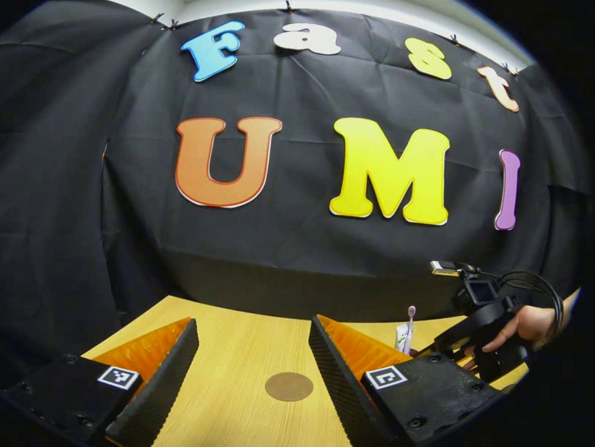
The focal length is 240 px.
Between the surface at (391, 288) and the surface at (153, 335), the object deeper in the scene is the surface at (391, 288).
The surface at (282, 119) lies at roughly 60 centimeters from the camera.
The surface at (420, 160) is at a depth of 58 centimeters.
